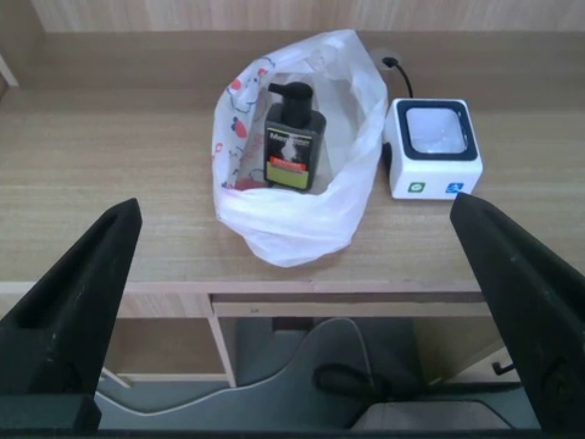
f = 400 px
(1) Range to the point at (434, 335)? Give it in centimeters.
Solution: About 99.9 centimeters.
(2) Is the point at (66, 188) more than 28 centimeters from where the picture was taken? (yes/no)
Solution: Yes.
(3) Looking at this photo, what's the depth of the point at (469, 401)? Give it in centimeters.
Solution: About 106.7 centimeters.
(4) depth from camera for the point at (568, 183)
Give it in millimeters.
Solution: About 533 millimeters.
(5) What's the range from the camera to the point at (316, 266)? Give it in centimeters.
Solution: About 43.2 centimeters.
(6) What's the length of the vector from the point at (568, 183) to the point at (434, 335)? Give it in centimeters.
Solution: About 56.9 centimeters.
